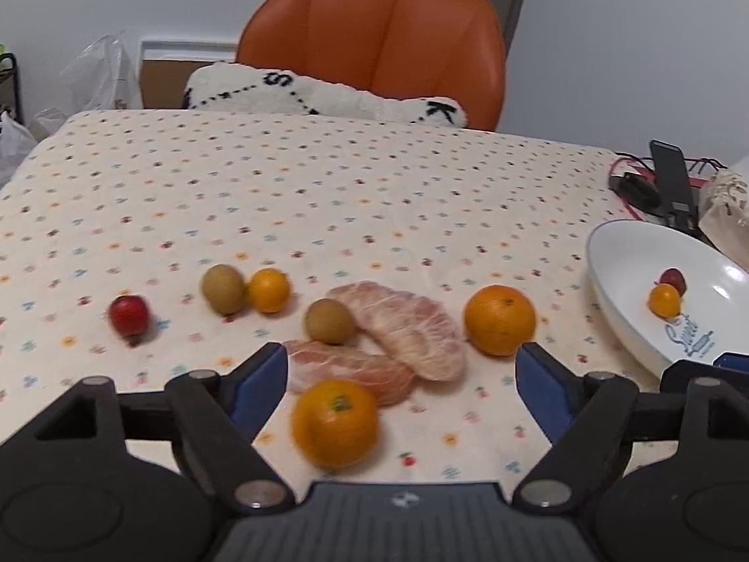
Say the depth of the dark red fruit at 674,281. Answer in centimetres.
about 34.7 centimetres
Let me check the distance from the orange chair at 373,41 to the white cushion at 318,97. Answer in centimetres.
about 17.2 centimetres
Say which is nearer to the lens: the white cushion or the white plate.
the white plate
nearer the camera? the orange chair or the small red fruit at 129,316
the small red fruit
Let's figure out how wide the kumquat is. Answer in centimetres.
about 2.5 centimetres
